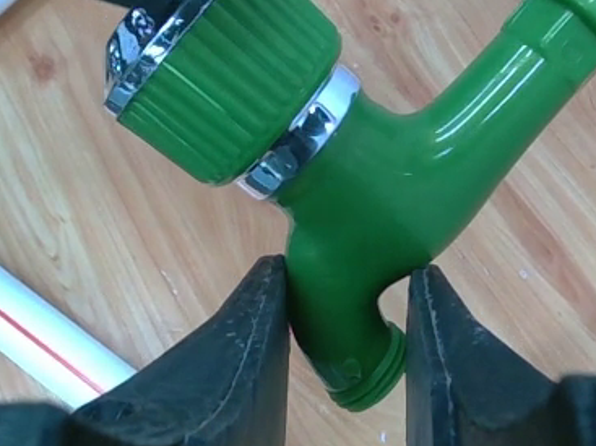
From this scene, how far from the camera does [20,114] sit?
1.114 feet

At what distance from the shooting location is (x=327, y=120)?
0.389ft

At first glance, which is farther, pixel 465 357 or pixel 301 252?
pixel 301 252

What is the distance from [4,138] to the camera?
33.5 centimetres

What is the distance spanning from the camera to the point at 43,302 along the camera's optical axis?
0.287 metres

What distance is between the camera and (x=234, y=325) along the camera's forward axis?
10.7 cm

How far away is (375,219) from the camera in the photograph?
0.125m

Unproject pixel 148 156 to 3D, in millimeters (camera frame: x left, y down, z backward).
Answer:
(69, -31, -329)

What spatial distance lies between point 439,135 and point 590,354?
20.2 cm

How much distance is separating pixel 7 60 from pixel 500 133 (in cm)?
29.7

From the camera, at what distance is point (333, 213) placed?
12.5cm

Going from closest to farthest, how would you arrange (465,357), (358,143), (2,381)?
(465,357)
(358,143)
(2,381)

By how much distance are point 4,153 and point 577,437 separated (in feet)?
1.108

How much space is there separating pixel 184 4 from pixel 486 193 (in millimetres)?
63

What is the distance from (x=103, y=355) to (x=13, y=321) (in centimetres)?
3.6

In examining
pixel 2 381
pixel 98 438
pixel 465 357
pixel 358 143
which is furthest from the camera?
pixel 2 381

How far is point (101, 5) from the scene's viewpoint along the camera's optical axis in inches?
14.15

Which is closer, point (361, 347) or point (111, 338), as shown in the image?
point (361, 347)

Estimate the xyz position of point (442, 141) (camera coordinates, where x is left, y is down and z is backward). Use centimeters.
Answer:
(-2.6, -1.5, -12.3)

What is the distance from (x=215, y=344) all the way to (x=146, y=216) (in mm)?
227

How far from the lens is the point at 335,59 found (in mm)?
116

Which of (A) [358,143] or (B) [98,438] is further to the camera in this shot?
(A) [358,143]

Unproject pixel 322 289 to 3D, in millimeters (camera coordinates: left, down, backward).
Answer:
(-5, 12, -128)
